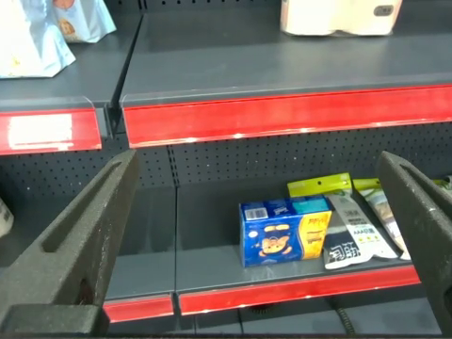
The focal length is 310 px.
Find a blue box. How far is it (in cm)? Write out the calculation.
Location: (284, 222)
Endpoints: (241, 235), (327, 225)
Span in pixels = √((327 - 241)² + (235 - 225)²) = 87 px
Actual span ≈ 16.3 cm
Depth = focal length × actual span / span in pixels = 310 × 16.3 / 87 = 58.1 cm
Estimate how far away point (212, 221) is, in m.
0.708
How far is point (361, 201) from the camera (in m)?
0.731
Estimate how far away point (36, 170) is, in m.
0.710
